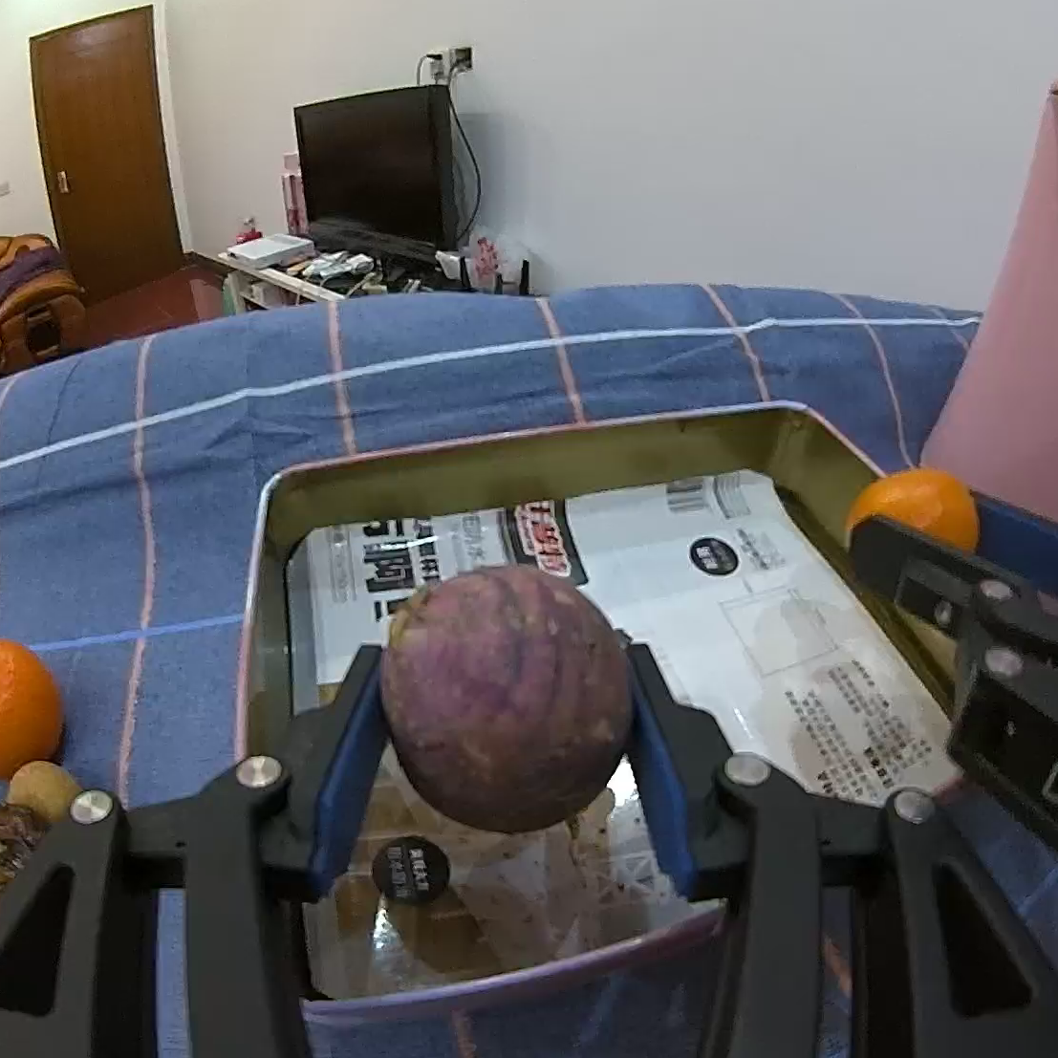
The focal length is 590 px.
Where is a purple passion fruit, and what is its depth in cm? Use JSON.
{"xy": [507, 701], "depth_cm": 8.5}
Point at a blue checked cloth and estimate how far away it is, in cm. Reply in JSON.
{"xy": [424, 356], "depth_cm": 22.7}
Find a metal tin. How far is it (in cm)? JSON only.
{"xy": [816, 442], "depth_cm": 20.2}
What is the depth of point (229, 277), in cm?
204.8
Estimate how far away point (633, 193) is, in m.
1.087
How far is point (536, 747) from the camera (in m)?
0.083
